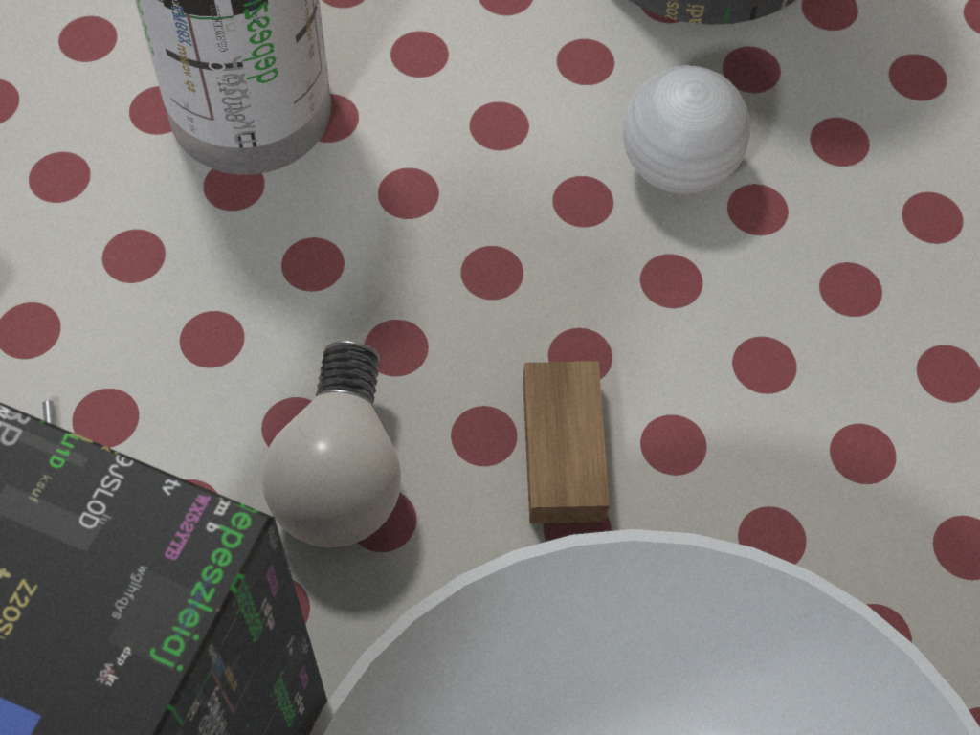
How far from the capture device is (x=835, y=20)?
0.527 m

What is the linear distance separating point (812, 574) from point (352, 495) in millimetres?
122

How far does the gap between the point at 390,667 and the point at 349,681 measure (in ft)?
0.043

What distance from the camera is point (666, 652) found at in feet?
1.313

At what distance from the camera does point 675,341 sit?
0.469 meters

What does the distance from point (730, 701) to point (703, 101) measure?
178 millimetres

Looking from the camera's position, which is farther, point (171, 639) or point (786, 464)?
point (786, 464)

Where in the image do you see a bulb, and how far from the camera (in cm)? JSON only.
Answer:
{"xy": [335, 456], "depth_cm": 40.8}

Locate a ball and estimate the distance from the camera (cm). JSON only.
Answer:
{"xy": [686, 129], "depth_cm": 46.1}

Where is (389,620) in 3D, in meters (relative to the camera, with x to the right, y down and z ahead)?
(-0.028, 0.071, 0.427)

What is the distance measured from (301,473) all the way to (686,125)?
15.8 centimetres

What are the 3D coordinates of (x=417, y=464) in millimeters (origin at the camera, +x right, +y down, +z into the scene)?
(-21, 28, 449)

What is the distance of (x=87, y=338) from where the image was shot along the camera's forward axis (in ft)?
1.527

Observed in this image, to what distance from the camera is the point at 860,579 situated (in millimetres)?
435

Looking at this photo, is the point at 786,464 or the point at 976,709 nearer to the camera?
the point at 976,709

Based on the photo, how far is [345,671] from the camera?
42.0 centimetres

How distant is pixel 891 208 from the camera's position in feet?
1.616

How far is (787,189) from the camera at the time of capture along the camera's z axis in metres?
0.495

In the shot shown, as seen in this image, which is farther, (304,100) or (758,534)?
(304,100)
